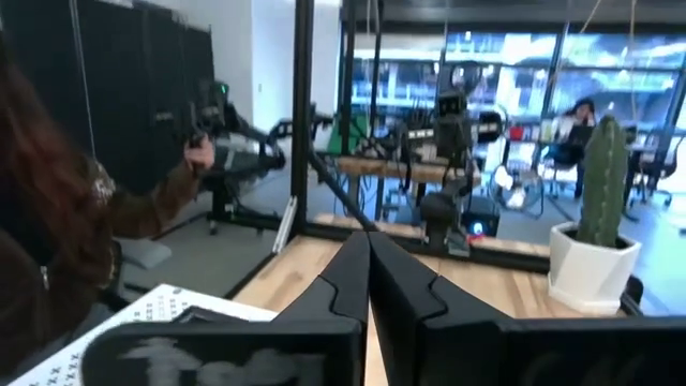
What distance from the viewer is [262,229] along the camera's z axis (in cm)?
98.9

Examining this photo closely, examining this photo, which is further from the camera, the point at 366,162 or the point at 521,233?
the point at 521,233

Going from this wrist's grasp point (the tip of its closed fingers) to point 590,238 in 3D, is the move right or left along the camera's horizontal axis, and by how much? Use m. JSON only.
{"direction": "right", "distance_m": 0.472}

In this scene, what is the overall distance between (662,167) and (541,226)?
2.089m

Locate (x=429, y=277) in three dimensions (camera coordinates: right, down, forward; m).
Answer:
(0.019, 0.018, 0.074)

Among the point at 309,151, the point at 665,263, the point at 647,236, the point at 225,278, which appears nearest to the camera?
the point at 225,278

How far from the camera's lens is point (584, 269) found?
0.647 metres

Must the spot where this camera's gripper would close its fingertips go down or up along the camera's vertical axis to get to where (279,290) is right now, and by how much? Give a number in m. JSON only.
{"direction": "down", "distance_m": 0.177}

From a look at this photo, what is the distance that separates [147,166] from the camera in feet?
9.789

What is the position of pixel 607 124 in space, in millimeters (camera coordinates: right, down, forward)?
(488, -122, 631)

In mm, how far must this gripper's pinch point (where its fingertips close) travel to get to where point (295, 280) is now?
652

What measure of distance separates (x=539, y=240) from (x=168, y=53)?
377.3 cm

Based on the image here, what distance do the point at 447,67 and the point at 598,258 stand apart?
4.208 m

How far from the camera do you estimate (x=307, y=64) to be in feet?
2.821

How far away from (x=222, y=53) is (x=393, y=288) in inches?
180.43

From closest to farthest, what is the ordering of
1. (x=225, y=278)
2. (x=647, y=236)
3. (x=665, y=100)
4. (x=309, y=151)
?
(x=225, y=278), (x=309, y=151), (x=647, y=236), (x=665, y=100)

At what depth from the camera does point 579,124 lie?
162.73 inches

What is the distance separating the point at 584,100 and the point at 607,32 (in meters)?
0.799

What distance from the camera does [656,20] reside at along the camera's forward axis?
3.991 m

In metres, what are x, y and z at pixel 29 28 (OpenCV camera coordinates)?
(-1.885, -0.983, 2.083)

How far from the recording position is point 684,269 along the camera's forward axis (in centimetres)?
292.5

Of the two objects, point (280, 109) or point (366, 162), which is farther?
point (280, 109)

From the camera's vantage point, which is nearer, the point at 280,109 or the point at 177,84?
the point at 177,84

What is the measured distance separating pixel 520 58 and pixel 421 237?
4.245m

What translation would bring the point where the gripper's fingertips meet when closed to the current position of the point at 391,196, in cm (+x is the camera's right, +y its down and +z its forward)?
(47.5, 3.3, 326.2)

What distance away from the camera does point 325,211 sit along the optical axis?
1.144 meters

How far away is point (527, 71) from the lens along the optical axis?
13.788 ft
